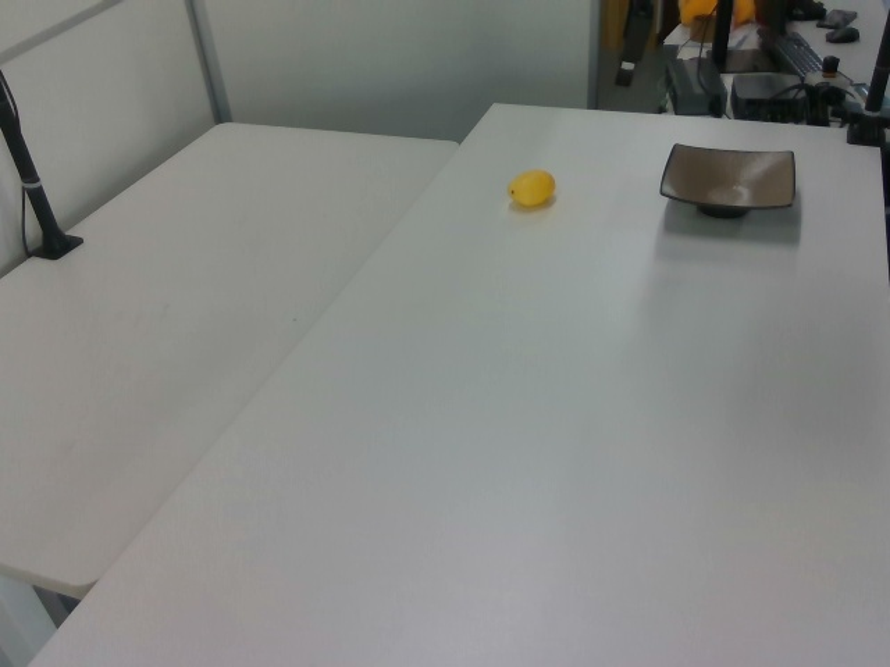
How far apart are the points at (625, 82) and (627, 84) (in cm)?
0.4
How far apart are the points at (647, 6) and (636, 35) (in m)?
0.04
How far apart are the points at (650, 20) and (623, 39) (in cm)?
5.4
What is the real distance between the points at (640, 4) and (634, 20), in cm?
3.2
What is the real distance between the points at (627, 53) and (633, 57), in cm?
0.9
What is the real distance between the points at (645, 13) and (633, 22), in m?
0.04
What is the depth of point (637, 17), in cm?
109.0
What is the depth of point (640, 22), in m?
1.09
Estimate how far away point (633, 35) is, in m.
1.10
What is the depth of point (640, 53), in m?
1.11
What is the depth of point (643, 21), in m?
1.09
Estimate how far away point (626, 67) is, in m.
1.15
